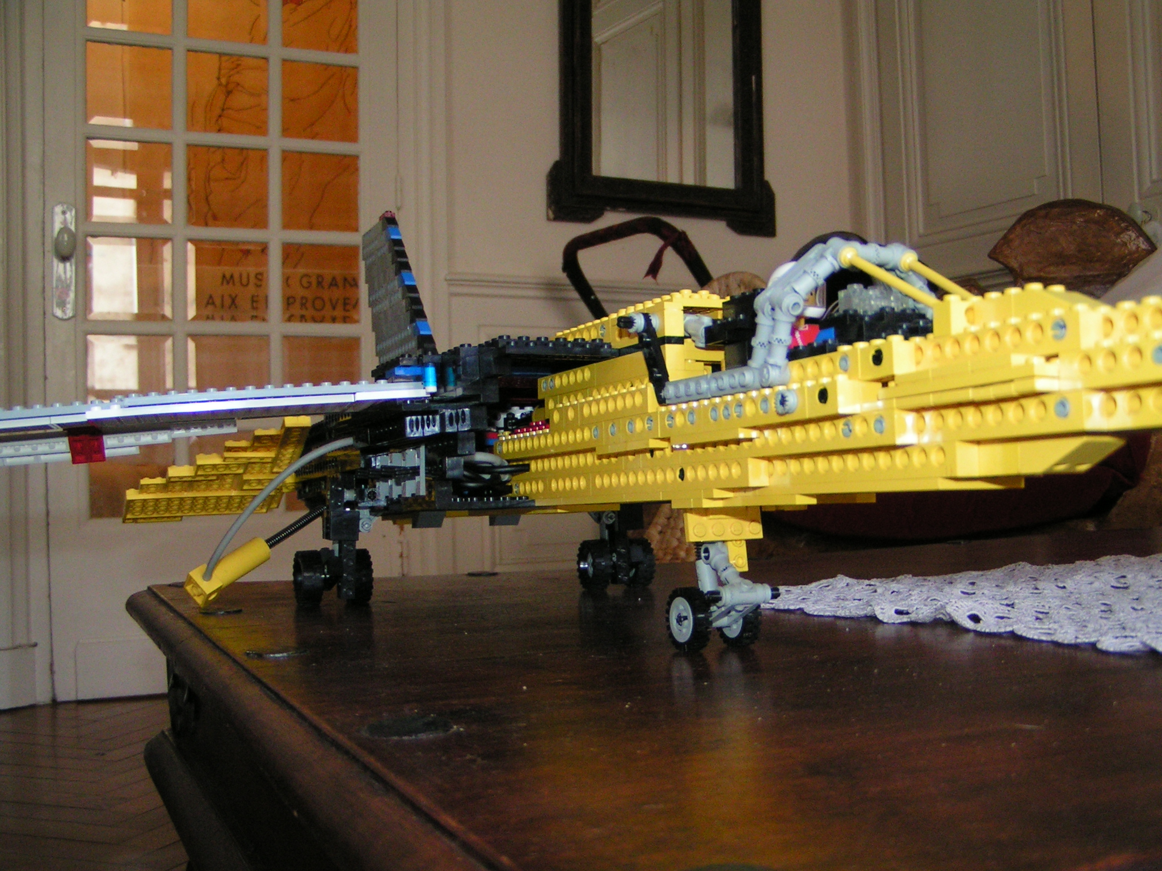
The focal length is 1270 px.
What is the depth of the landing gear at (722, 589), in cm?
48.6
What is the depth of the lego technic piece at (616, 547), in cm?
77.0
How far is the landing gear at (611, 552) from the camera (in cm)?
77.0
